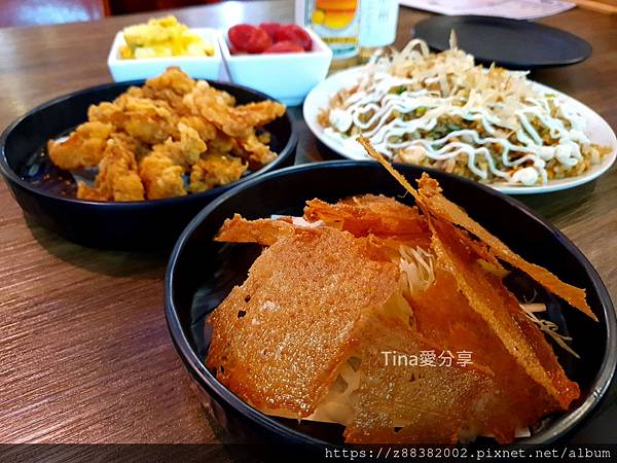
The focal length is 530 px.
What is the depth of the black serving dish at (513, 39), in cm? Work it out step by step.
Opposite edges: (413, 32), (592, 52)
Actual size ≈ 18.9 cm
Size in pixels = √((592 - 413)² + (52 - 32)²) = 180 px
Distance = focal length × actual size / size in pixels = 530 × 18.9 / 180 = 55.6 cm
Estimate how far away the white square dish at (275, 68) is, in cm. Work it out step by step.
Opposite edges: (223, 60), (332, 60)
Actual size ≈ 8.8 cm
Size in pixels = 332 - 223 = 109 px
Distance = focal length × actual size / size in pixels = 530 × 8.8 / 109 = 42.8 cm
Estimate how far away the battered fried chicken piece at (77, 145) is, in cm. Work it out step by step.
Opposite edges: (51, 161), (114, 128)
Actual size ≈ 4.2 cm
Size in pixels = √((114 - 51)² + (161 - 128)²) = 71 px
Distance = focal length × actual size / size in pixels = 530 × 4.2 / 71 = 31.4 cm
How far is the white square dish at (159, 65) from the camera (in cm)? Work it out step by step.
Opposite edges: (106, 60), (222, 58)
Actual size ≈ 9.1 cm
Size in pixels = √((222 - 106)² + (60 - 58)²) = 116 px
Distance = focal length × actual size / size in pixels = 530 × 9.1 / 116 = 41.6 cm
